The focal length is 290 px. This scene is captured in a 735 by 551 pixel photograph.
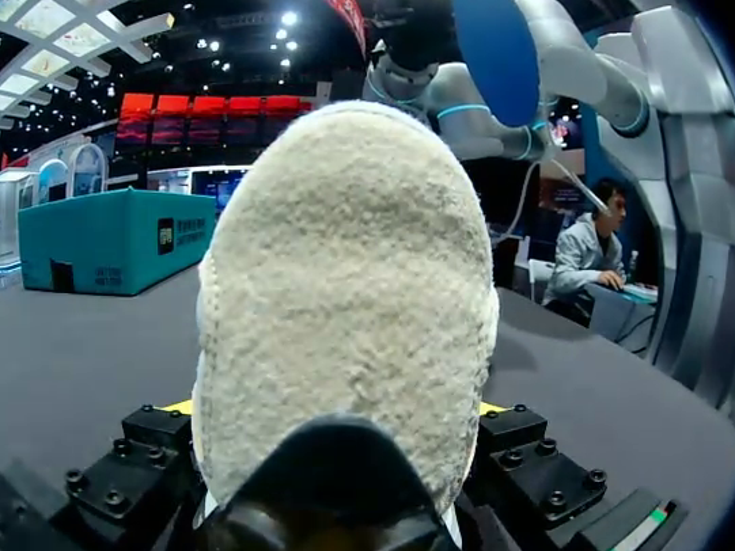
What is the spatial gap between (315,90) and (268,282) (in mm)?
6700

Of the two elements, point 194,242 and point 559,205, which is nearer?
point 194,242

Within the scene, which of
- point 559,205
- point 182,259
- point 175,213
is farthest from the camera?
point 559,205

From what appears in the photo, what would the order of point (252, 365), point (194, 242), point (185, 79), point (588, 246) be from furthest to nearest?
point (185, 79)
point (588, 246)
point (194, 242)
point (252, 365)

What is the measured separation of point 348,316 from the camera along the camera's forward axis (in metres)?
0.054

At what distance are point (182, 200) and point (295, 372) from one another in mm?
499

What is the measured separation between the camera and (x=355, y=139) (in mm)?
58

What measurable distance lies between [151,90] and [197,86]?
1137 millimetres

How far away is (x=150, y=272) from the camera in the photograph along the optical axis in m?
0.323

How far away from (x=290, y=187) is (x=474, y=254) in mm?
43

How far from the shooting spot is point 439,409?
0.178 feet

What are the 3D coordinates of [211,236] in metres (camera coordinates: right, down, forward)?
(-0.357, -0.094, 0.590)

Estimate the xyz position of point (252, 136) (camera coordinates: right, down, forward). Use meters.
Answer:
(-2.390, -3.013, 5.265)

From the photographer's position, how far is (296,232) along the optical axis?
5.6cm

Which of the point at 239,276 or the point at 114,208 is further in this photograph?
the point at 114,208

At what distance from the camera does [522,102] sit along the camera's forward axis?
0.197 metres

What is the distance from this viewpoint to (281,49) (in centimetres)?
452.8

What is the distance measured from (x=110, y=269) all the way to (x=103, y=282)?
2.5 cm

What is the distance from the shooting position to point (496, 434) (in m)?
0.066

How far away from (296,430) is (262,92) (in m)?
6.706

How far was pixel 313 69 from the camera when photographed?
16.497 ft

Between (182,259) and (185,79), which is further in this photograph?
(185,79)

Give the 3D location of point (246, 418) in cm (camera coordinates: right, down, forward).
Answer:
(-2.4, 2.8, 4.8)
